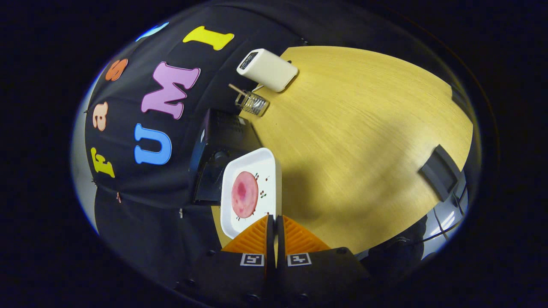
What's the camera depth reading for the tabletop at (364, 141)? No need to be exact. About 21 cm
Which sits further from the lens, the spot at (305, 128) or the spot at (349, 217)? The spot at (305, 128)
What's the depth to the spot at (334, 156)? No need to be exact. About 25 cm
